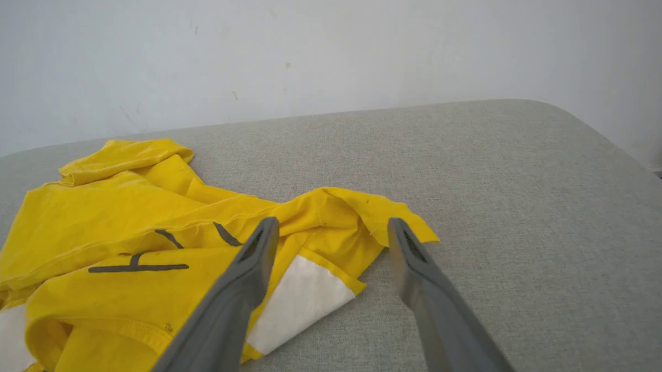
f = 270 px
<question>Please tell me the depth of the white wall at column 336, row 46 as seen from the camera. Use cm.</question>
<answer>49.8</answer>
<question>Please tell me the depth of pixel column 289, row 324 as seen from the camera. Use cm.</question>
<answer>16.5</answer>
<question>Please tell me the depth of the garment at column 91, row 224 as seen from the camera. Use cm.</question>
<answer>21.8</answer>
